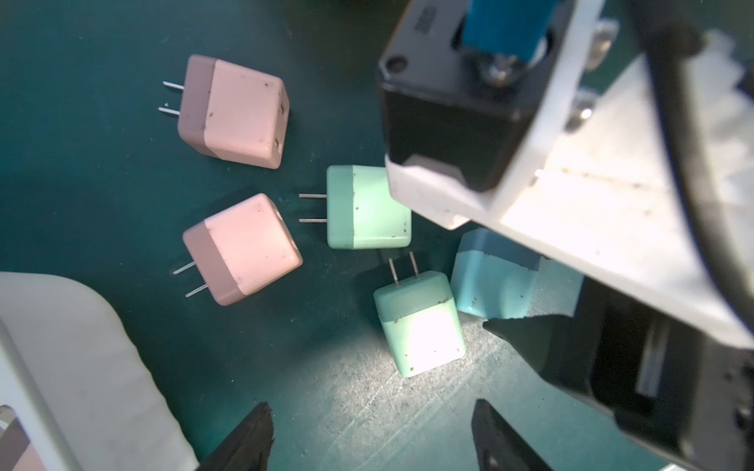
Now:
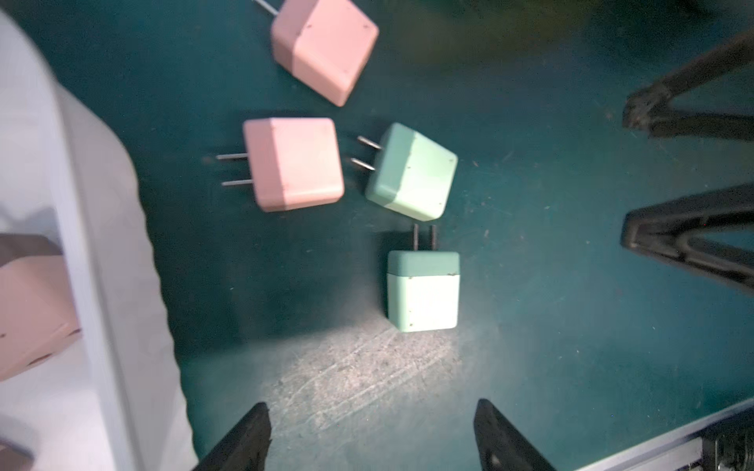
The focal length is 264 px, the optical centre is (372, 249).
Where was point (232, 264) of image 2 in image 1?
[225, 358]
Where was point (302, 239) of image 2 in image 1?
[283, 311]
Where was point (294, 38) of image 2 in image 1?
[202, 133]
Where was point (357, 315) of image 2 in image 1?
[361, 365]
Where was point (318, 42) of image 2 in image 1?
[226, 125]
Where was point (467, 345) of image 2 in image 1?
[493, 357]
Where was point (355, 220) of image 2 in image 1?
[329, 273]
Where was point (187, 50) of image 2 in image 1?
[125, 180]
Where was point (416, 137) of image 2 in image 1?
[355, 172]
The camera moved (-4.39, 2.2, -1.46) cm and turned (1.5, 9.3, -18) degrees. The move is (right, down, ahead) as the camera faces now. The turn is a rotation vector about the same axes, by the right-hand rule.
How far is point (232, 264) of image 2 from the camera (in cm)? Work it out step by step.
In image 1: (225, 358)
Lens distortion: small, but non-square pixels can throw off triangulation
Estimated depth ≈ 15.1 cm
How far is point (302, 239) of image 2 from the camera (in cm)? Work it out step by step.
In image 1: (283, 311)
Lens distortion: small
Without the rotation = (283, 311) rotated by (-1.5, -9.3, 18) degrees = (214, 283)
Parallax in x = 214 - 302 = -88 px
Pixels from centre = 214 - 372 = -158 px
Depth = (focal length × move right - pixels from centre × move ahead) / parallax = (264 × (-4.39) - (-158) × (-1.46)) / (-88) = (-1158.96 - 230.68) / (-88) = -1389.64 / (-88) = 15.8 cm
